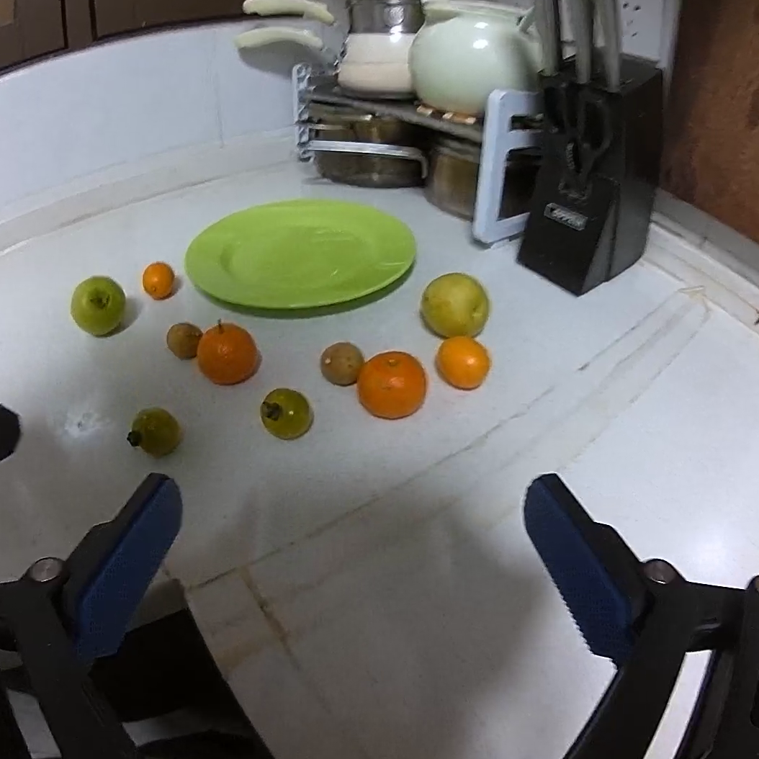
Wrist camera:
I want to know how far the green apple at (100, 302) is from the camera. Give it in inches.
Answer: 12.5in
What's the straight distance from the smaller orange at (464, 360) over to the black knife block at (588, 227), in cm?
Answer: 19.8cm
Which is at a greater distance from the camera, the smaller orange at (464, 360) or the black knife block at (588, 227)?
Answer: the black knife block
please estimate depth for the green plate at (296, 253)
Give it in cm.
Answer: 43.3cm
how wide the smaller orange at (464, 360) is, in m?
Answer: 0.036m
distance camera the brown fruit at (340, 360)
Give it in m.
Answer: 0.284m
